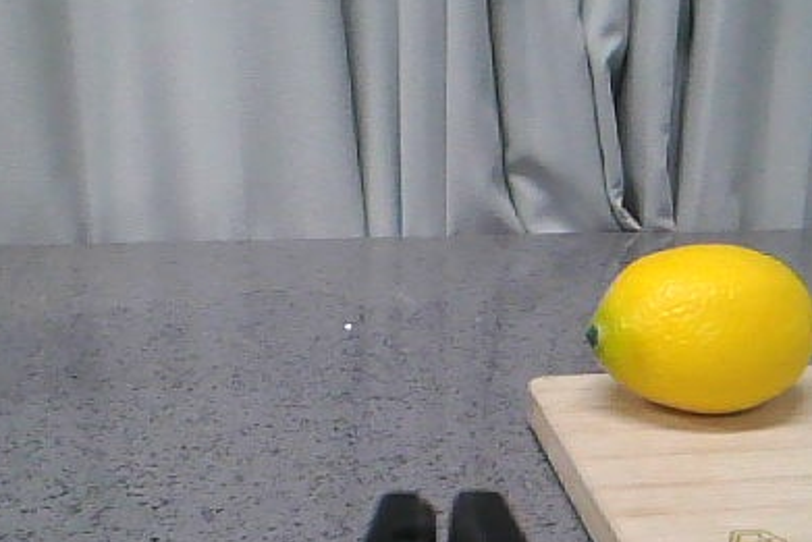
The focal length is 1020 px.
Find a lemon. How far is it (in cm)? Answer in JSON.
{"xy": [707, 327], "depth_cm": 36.7}
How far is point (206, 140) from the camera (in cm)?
72.4
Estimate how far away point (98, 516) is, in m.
0.361
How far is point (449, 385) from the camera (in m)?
0.478
